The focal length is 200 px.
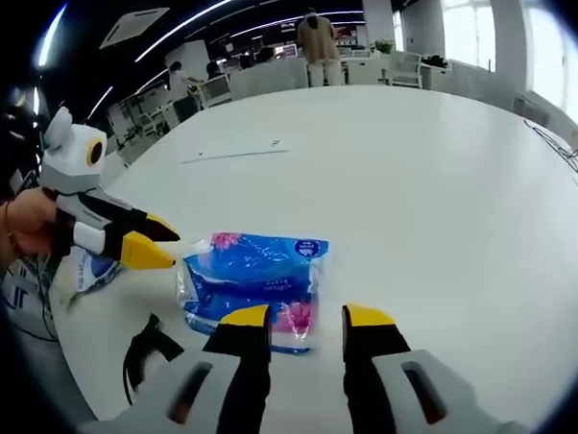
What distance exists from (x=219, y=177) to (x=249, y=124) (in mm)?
260

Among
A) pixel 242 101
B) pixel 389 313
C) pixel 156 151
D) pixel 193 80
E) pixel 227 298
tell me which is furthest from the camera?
pixel 193 80

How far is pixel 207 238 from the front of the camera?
243mm

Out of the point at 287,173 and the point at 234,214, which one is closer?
the point at 234,214

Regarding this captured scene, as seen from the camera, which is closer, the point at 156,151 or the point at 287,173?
the point at 287,173

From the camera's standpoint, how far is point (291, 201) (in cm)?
25.7

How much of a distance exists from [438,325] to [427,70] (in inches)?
125.28

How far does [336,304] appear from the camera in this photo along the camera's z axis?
156 millimetres

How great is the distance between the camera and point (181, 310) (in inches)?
7.02

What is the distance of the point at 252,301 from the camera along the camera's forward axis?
0.528 feet

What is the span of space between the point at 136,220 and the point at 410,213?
31.1 cm

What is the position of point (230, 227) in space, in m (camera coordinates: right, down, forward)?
(-0.073, 0.013, 0.248)

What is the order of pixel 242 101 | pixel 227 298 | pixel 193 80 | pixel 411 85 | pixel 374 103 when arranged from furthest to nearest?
pixel 193 80 → pixel 411 85 → pixel 242 101 → pixel 374 103 → pixel 227 298

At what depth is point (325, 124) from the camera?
41.3 centimetres

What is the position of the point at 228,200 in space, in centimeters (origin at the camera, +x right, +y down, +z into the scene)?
(-8.8, -2.5, 28.9)

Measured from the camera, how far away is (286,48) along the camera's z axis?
2339 millimetres

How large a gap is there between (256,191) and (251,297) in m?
0.165

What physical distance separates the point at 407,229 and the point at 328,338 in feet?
0.443

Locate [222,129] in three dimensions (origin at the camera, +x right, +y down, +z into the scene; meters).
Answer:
(-0.209, -0.269, 0.559)

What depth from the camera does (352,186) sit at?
25.1 cm

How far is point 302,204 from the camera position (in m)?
0.247

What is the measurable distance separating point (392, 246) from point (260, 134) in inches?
15.03
